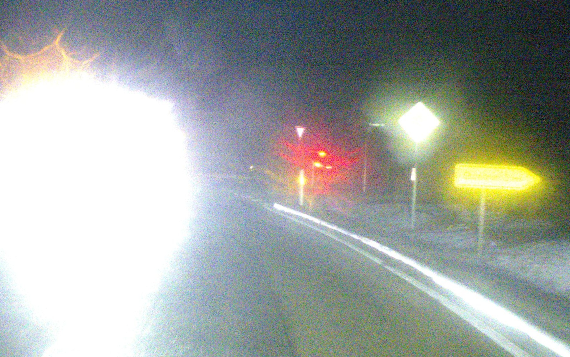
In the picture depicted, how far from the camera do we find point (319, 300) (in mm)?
12799

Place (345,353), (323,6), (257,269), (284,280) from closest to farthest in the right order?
1. (345,353)
2. (284,280)
3. (257,269)
4. (323,6)

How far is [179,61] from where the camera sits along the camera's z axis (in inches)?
3024

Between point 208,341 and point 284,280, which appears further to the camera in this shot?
point 284,280

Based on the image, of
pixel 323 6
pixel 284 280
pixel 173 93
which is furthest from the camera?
pixel 173 93

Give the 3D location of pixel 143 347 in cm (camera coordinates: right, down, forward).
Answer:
(-114, 134, 927)

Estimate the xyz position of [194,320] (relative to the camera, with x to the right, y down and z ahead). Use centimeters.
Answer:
(-83, 129, 1059)

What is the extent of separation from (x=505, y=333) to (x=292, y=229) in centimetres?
1385

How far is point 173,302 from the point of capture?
1195 cm

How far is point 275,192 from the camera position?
33.2 m

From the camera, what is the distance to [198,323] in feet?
35.9

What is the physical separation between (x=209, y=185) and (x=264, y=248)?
57995 millimetres

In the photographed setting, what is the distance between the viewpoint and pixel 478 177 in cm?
1746

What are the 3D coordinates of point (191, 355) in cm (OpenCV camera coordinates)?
(-73, 137, 899)

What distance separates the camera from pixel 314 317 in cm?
1109

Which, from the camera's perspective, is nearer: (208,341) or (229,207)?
(208,341)

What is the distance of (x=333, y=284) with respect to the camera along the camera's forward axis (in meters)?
14.2

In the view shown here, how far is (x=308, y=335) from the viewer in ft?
33.4

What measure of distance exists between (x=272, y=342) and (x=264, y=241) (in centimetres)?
1164

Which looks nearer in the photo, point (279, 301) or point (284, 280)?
point (279, 301)

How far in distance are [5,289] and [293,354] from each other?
5381 mm

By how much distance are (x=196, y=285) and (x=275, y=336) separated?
3.99 metres

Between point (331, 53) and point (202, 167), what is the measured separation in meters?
54.4
